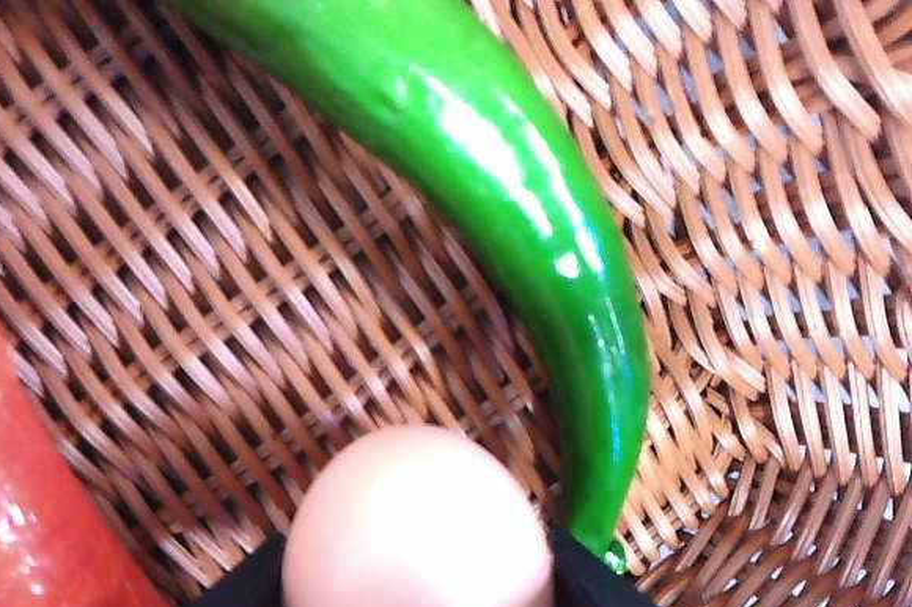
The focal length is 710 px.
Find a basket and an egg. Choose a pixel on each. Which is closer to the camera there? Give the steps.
Basket: pixel (225, 294), depth: about 12.9 cm
Egg: pixel (417, 562), depth: about 9.2 cm
Compare the depths: 9.2 < 12.9
Answer: egg
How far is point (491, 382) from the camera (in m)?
0.14
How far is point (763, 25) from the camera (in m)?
0.10
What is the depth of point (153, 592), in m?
0.12
